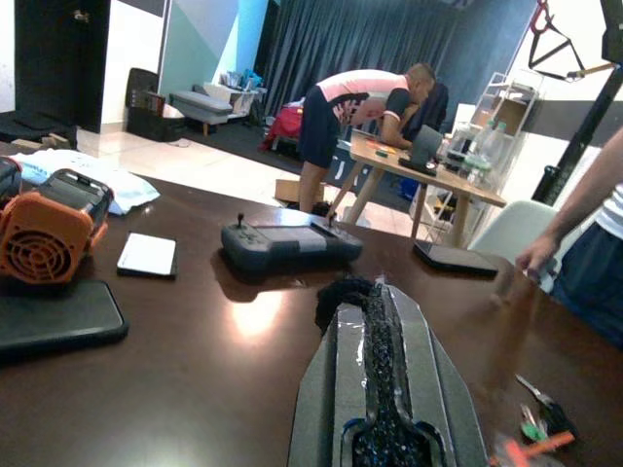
Input: I'm wondering how far the surface at <226, 449> is from the surface at <374, 427>.
Output: 238 millimeters
Input: Given the surface at <152, 319> and the surface at <226, 449>, return the one closer to the camera.
Output: the surface at <226, 449>
Input: how far away is the surface at <510, 282> from the camera in this shot
Output: 794 millimeters
Input: Which is the closer of the two, the surface at <108, 238> or the surface at <423, 388>?
Output: the surface at <423, 388>
Input: The surface at <152, 319> is how far from the surface at <423, 388>?
Output: 339 millimeters
Input: Where along the depth axis is the surface at <374, 427>, counting from the camera?
Output: 67 millimeters
